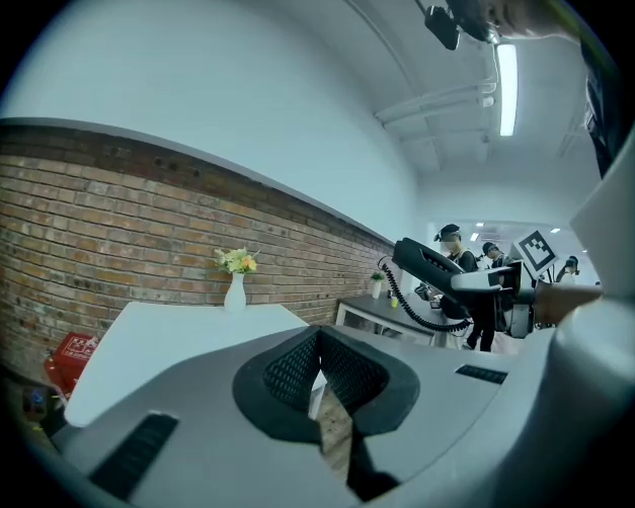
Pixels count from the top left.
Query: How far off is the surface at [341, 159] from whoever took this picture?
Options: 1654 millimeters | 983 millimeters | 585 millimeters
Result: 983 millimeters
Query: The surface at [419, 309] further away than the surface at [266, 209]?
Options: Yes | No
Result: Yes
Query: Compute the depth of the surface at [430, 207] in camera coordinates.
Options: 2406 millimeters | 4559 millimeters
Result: 2406 millimeters
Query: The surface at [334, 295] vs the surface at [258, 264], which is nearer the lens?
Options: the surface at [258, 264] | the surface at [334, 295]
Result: the surface at [258, 264]
